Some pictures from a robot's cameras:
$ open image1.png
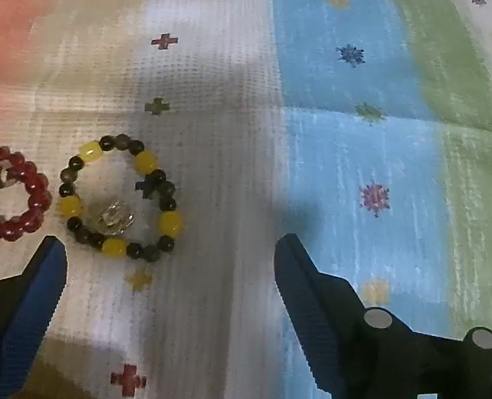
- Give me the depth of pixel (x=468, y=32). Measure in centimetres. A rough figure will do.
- That's 31cm.
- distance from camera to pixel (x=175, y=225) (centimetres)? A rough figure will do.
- About 22cm.
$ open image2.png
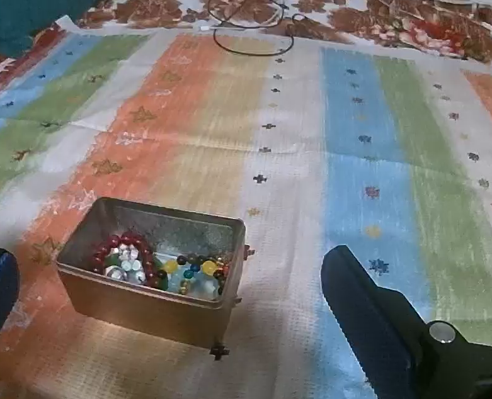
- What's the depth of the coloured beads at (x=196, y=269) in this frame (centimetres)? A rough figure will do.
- Close to 36cm.
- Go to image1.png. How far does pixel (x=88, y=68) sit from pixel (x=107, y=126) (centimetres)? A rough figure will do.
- They're about 6cm apart.
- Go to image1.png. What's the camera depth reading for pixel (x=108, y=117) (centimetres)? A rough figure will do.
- Roughly 24cm.
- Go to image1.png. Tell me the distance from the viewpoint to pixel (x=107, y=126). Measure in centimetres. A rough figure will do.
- That's 23cm.
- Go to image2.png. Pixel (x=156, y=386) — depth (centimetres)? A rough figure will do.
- 27cm from the camera.
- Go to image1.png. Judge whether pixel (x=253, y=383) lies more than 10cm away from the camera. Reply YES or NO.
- YES
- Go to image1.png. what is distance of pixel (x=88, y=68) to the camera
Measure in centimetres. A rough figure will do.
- Roughly 25cm from the viewpoint.
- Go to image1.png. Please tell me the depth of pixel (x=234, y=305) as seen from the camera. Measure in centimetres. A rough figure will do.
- Pixel (x=234, y=305) sits about 21cm away.
